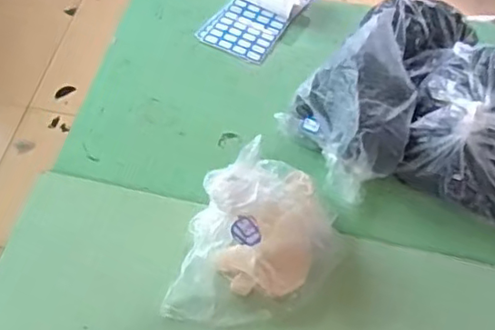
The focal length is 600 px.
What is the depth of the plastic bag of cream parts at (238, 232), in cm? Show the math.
Endpoints: (257, 135), (257, 321)
Real span ≈ 23.5 cm
Span in the image = 321 - 135 = 186 px
Distance from the camera = focal length × real span / span in the image = 600 × 23.5 / 186 = 75.8 cm
